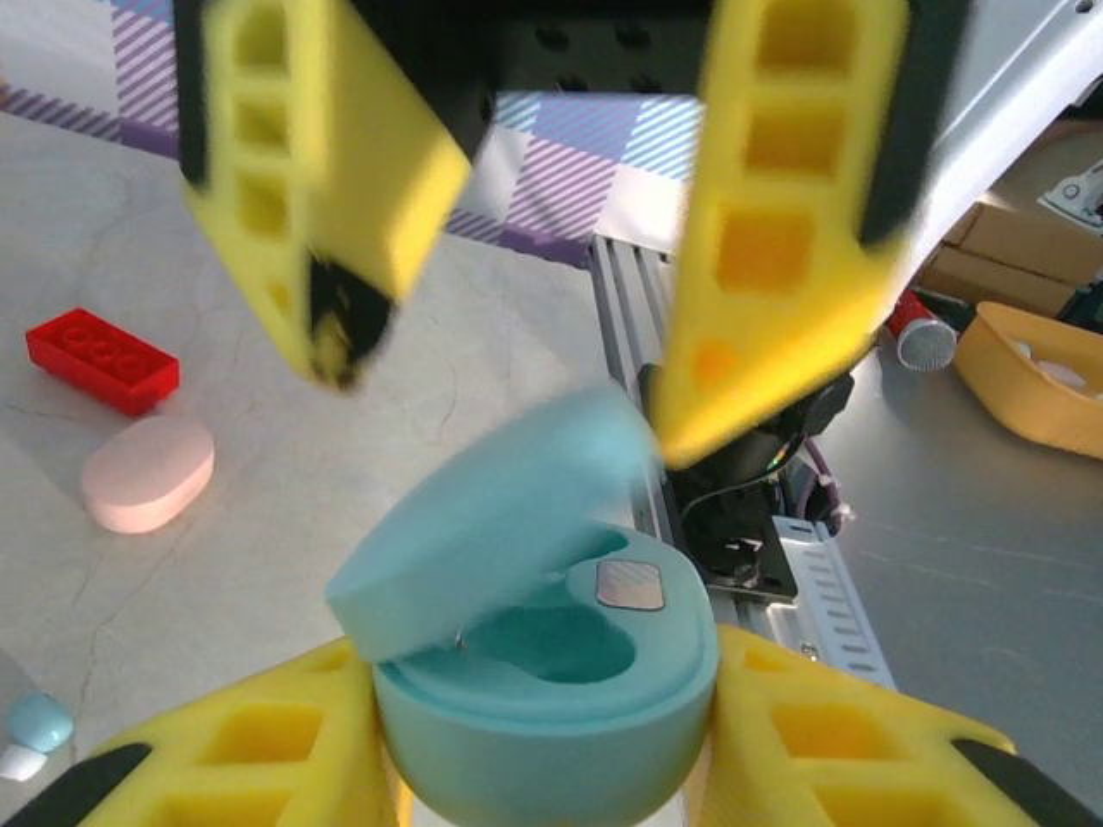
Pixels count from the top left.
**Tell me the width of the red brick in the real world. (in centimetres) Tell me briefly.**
The red brick is approximately 3.7 cm in width.

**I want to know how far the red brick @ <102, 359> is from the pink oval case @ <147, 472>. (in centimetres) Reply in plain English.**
Straight-line distance, the red brick to the pink oval case @ <147, 472>: 8.1 cm.

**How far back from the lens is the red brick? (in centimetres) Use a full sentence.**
The camera is separated from the red brick by 33.6 cm.

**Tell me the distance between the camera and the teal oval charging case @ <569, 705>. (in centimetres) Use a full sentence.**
In this image, the depth of the teal oval charging case @ <569, 705> is roughly 6.1 cm.

